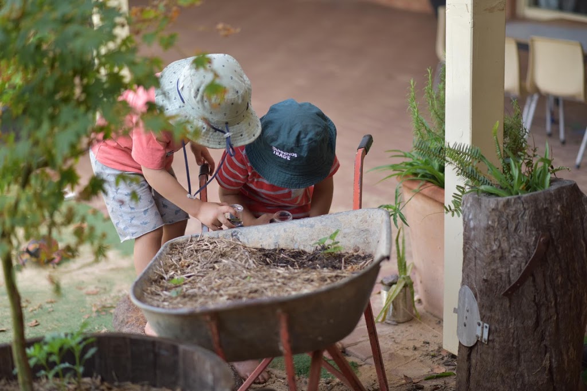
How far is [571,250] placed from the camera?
4.46 m

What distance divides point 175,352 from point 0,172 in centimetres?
68

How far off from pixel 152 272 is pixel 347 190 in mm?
5869

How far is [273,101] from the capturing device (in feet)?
45.5

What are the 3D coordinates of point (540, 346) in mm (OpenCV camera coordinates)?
(839, 514, 4566)

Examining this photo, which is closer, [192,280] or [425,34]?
[192,280]

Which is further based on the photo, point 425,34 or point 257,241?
point 425,34

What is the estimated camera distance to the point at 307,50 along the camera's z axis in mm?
17453

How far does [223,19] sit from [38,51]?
1661 centimetres

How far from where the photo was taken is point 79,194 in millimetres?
3160

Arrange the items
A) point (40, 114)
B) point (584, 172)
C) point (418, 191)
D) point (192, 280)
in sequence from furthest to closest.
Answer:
point (584, 172), point (418, 191), point (192, 280), point (40, 114)

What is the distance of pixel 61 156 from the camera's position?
9.00ft

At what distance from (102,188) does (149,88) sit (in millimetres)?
280

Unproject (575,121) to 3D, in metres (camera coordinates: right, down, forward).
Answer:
(2.65, -0.70, 12.62)

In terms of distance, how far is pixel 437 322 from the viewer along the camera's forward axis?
6.47m

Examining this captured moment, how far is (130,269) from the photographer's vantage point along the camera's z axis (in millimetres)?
7922

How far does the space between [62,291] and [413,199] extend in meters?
2.11

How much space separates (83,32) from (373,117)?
10387mm

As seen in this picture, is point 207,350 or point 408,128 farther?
point 408,128

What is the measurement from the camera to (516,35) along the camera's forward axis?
11.8 m

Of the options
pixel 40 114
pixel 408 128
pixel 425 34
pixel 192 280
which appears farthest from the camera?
pixel 425 34

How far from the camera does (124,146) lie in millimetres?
5539

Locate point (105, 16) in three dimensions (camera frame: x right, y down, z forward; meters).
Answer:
(-0.41, -0.39, 2.94)
